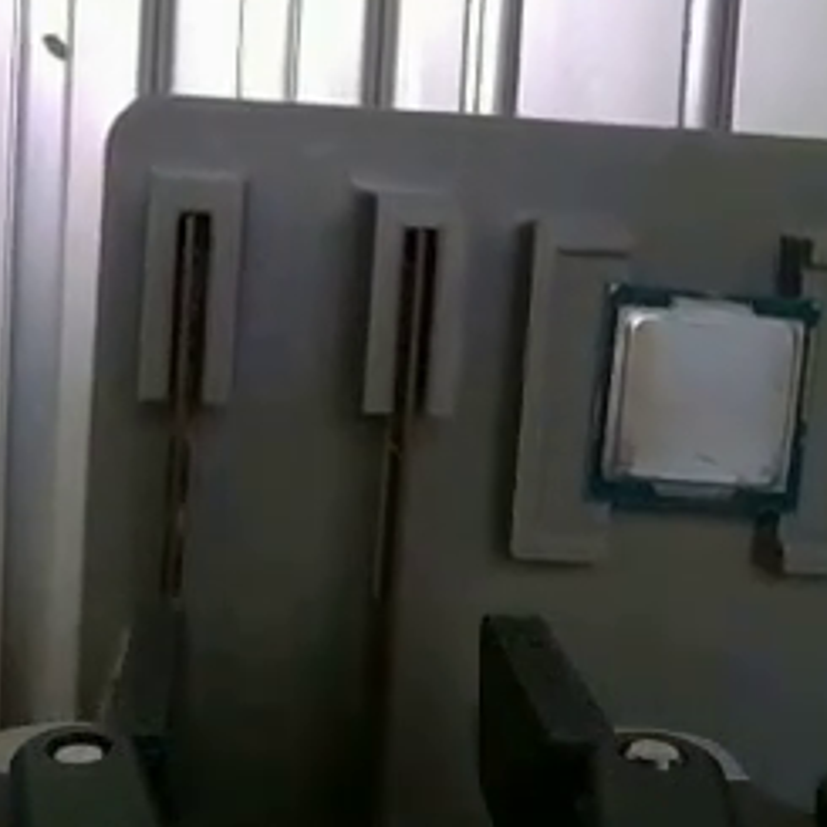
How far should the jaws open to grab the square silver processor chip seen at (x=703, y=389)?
1.3 inches.

